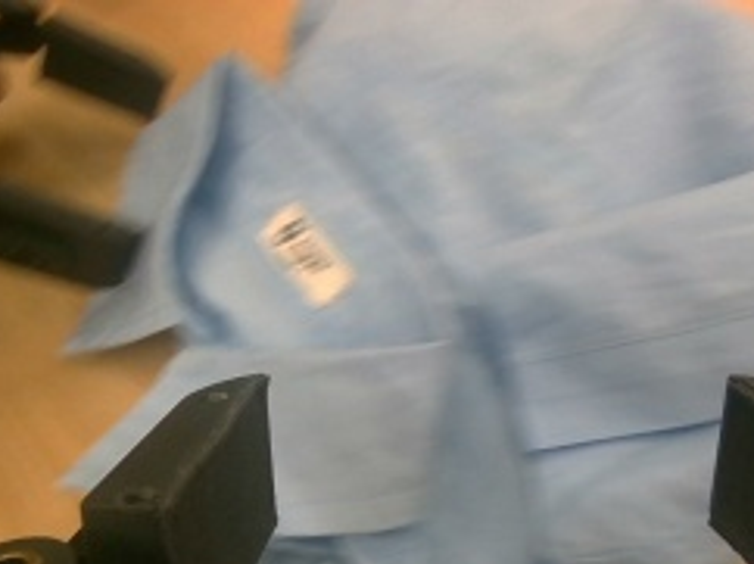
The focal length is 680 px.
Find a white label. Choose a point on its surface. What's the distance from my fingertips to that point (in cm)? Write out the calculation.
Where the fingertips would meet: at (491, 413), depth: about 11.2 cm
White label: at (300, 247), depth: about 20.2 cm
Ahead = object depth - fingertip depth = 20.2 - 11.2 = 9.0 cm
Right of the fingertips: about -5.0 cm
Down from the fingertips: about -4.4 cm
Straight-line distance = sqrt(ahead^2 + right^2 + down^2) = sqrt(9.0^2 + (-5.0)^2 + (-4.4)^2) = 11.2 cm
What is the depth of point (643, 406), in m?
0.172
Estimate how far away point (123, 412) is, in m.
0.200
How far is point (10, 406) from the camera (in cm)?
20.7
